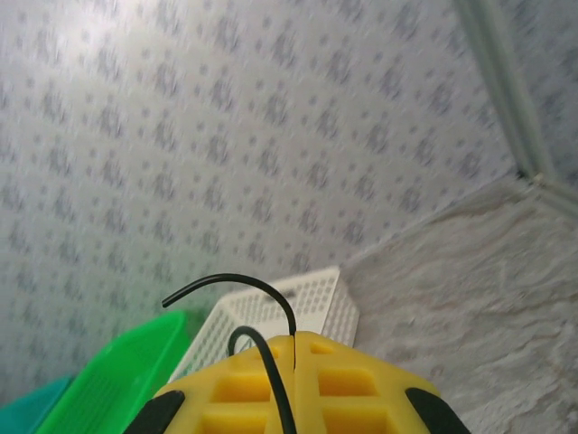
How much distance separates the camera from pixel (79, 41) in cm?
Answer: around 51 cm
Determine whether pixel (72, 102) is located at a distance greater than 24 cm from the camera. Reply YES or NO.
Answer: YES
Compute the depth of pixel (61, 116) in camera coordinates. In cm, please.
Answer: around 55 cm
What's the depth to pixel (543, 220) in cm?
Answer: around 46 cm
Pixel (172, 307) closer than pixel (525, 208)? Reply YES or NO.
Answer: NO
